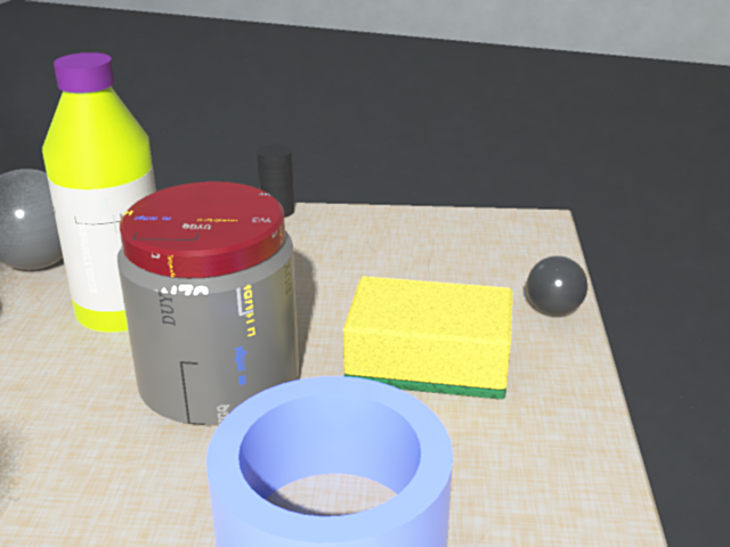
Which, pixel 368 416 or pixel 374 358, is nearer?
pixel 368 416

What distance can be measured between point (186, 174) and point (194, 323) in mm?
2182

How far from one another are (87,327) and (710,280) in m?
1.749

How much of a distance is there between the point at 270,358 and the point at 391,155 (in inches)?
88.37

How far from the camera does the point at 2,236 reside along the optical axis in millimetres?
563

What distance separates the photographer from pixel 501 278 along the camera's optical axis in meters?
0.589

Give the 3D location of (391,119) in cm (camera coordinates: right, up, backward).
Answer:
(8.7, 50.5, -292.3)

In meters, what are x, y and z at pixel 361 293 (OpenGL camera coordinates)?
(-0.002, -0.011, -0.501)

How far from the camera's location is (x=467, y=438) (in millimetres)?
452

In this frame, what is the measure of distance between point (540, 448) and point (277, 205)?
178 mm

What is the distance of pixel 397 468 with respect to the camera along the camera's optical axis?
16.12 inches

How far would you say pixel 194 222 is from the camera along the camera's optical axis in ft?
1.419

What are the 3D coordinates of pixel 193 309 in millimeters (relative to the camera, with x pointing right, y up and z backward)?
(-80, -17, -417)

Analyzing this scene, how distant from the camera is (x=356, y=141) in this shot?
2.751 m

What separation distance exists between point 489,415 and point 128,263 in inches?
7.85

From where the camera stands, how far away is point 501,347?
18.13 inches

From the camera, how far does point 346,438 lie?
16.45 inches

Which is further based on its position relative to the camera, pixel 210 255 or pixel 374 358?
pixel 374 358

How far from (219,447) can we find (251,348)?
0.240 ft

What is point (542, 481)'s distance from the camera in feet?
1.392
